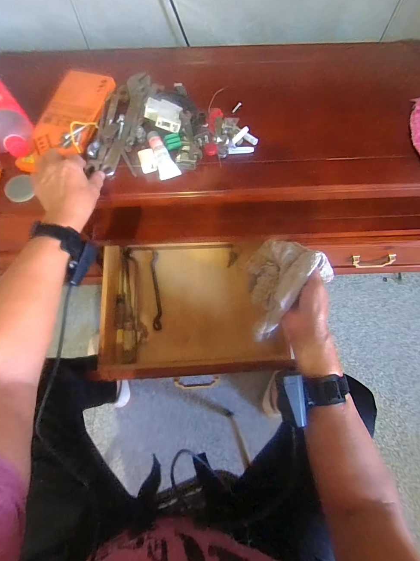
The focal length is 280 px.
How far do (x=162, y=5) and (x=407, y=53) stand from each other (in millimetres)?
582

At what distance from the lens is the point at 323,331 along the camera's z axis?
403mm

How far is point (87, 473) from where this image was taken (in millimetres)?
441

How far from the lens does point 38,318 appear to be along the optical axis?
0.312 metres

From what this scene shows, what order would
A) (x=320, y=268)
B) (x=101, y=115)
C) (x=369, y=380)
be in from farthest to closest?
(x=369, y=380) > (x=101, y=115) > (x=320, y=268)

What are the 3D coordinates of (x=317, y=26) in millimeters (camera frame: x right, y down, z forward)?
(276, -651, 686)

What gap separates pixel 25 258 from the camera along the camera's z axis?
325 millimetres

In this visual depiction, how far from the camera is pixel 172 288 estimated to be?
0.762 m

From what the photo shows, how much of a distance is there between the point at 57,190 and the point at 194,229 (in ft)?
1.195

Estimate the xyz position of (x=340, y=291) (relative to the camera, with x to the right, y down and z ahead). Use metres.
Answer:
(0.470, 0.037, 0.992)

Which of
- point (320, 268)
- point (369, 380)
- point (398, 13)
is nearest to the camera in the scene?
point (320, 268)

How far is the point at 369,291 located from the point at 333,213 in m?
0.345

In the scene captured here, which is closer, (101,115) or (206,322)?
(101,115)

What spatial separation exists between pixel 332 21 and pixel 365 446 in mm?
929

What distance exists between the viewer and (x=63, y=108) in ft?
1.711

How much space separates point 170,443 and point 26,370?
0.664m

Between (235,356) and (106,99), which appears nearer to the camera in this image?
(106,99)

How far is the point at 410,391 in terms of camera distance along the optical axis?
881mm

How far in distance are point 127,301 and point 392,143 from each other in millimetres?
693

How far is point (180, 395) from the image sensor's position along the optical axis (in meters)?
0.872

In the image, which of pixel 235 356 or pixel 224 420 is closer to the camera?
pixel 235 356

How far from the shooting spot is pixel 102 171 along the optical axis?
0.485 meters

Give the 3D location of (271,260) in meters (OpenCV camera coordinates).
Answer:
(0.104, -0.034, 0.460)
